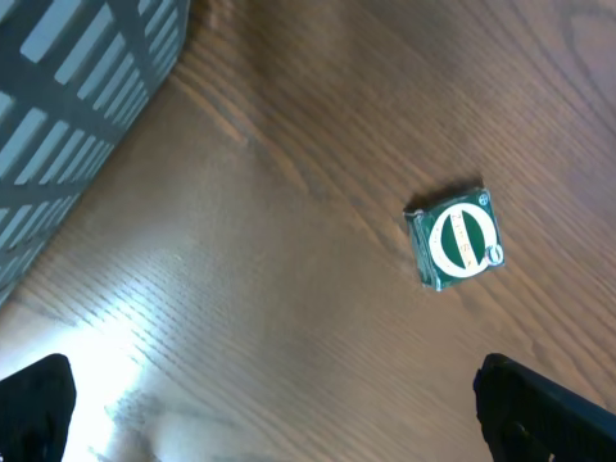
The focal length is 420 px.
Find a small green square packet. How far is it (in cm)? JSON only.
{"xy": [452, 226], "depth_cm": 31.5}
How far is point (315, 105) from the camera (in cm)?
32.1
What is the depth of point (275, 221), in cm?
32.2
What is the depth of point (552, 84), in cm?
34.7
